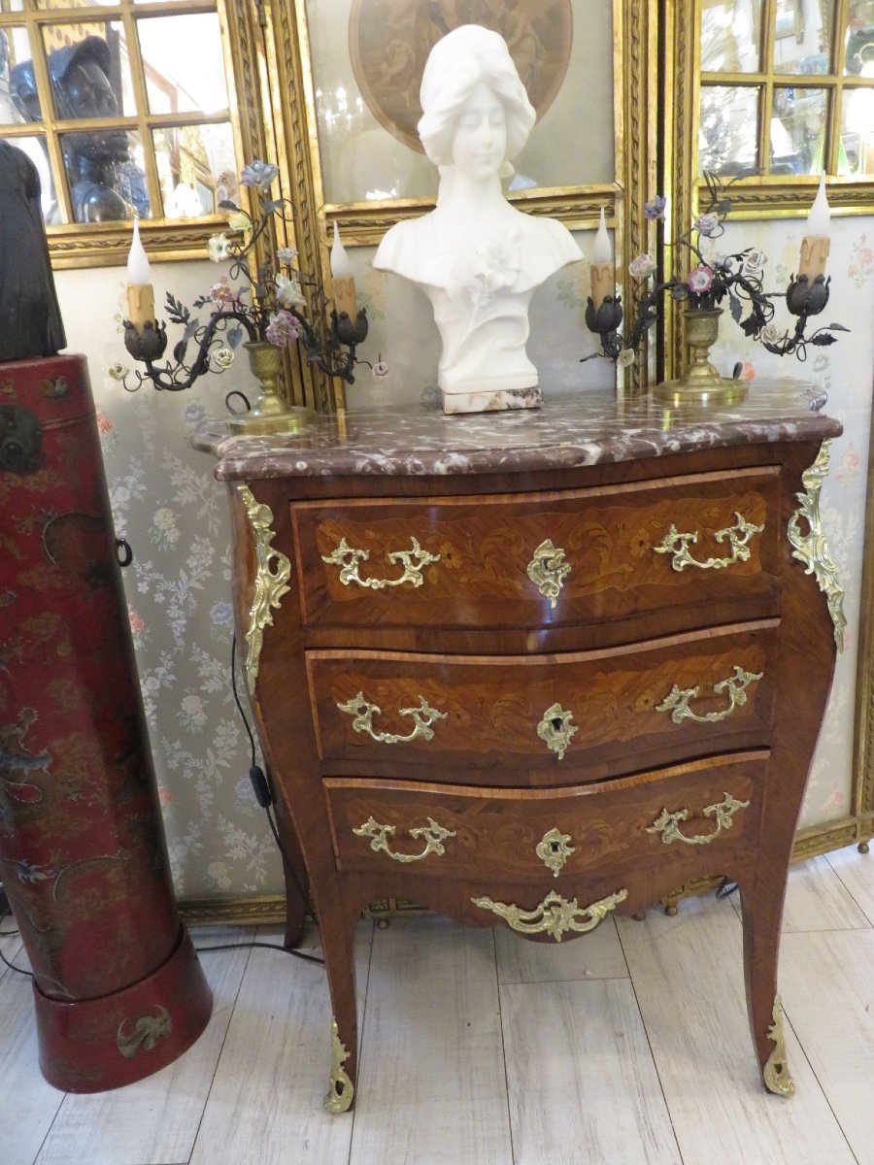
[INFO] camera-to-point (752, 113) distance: 1.68 m
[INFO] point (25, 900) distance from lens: 1.59 m
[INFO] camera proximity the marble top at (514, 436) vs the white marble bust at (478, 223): The marble top
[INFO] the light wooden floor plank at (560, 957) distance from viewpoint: 1.83 m
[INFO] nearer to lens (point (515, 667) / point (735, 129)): Point (515, 667)
